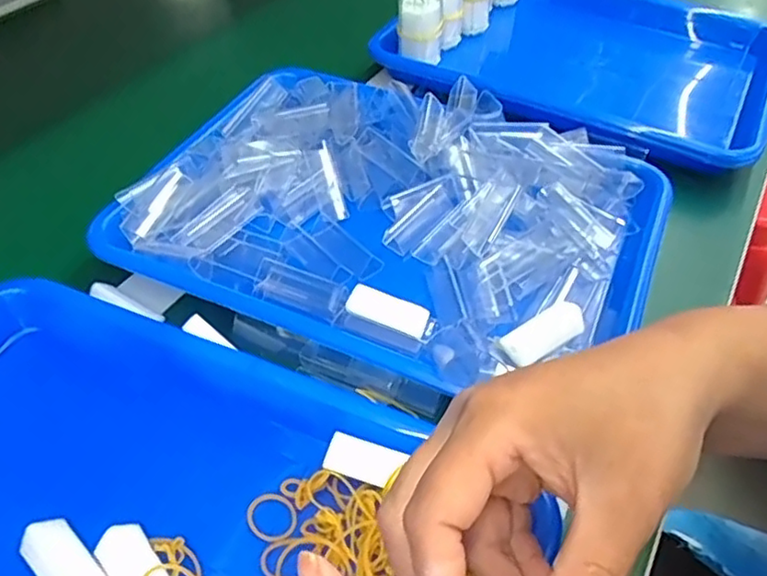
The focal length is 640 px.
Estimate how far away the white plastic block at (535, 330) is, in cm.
35.6
